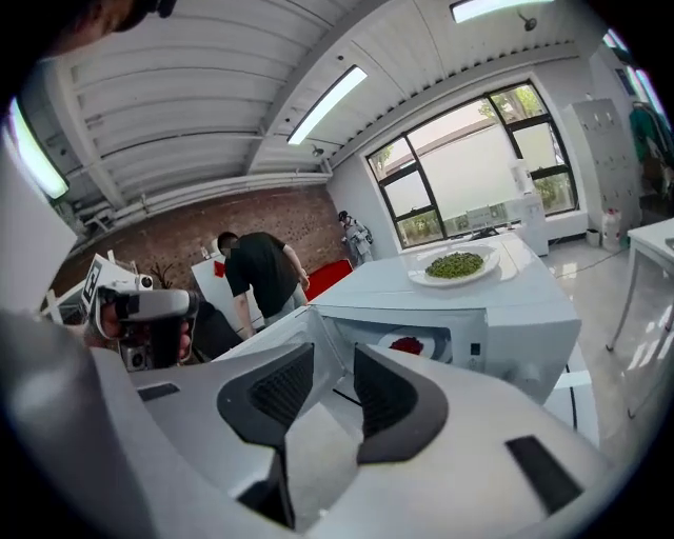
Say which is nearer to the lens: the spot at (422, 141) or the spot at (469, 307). spot at (469, 307)
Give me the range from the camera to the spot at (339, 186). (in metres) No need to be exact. 3.5
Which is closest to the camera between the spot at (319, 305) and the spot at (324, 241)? spot at (319, 305)
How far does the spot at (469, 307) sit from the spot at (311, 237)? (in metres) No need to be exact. 3.3
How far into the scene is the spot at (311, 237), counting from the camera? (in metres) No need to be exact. 3.3
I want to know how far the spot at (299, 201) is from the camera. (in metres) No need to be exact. 3.2
